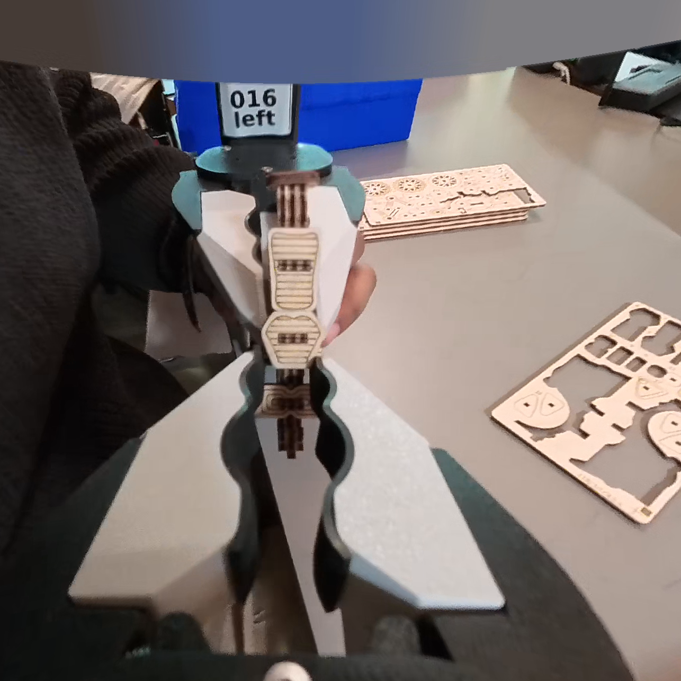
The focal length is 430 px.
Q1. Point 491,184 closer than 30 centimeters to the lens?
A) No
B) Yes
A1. A

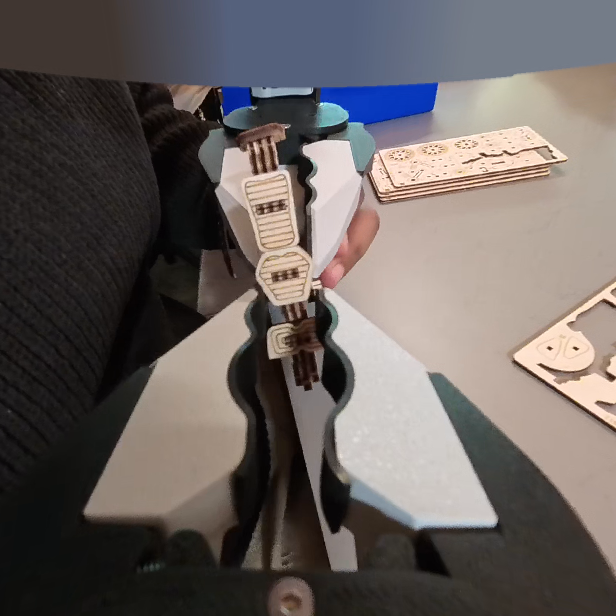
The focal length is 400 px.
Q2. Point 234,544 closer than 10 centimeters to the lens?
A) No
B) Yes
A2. A

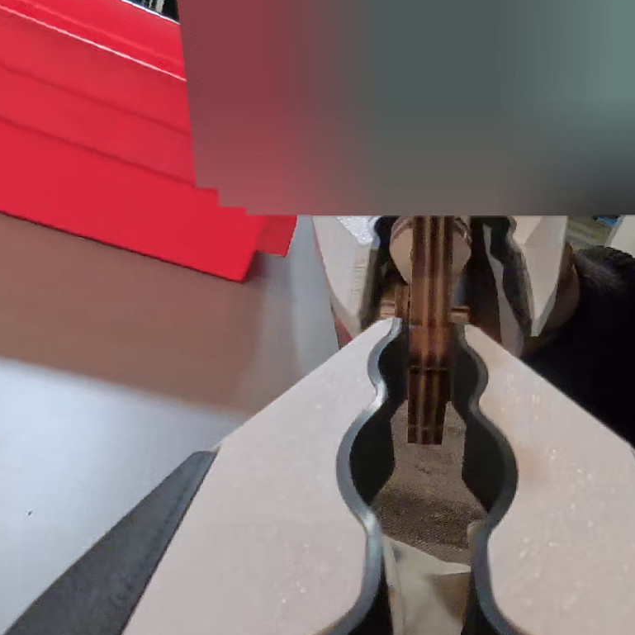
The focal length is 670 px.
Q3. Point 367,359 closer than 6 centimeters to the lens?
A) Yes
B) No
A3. B

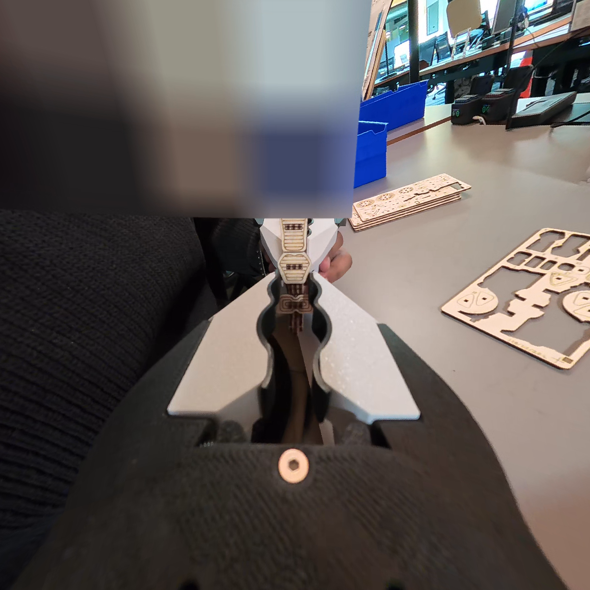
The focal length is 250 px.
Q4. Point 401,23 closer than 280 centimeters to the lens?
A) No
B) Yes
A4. A

